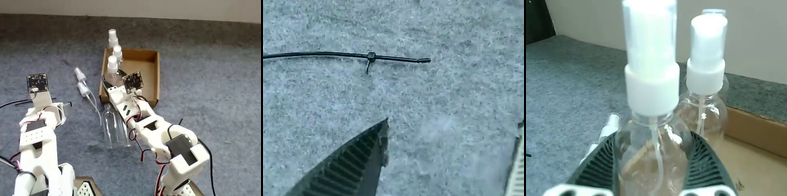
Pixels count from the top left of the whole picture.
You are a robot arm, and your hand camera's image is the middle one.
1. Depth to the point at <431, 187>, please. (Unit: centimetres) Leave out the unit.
15.2
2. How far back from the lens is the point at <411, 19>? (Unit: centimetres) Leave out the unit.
16.9
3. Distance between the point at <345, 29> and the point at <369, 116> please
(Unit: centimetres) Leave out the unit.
5.6
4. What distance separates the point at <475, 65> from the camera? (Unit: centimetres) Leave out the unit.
15.9
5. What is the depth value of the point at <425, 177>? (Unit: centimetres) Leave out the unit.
15.3
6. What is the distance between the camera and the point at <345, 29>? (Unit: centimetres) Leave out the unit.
17.4
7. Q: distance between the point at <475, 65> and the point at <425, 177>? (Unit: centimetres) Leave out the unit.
6.7
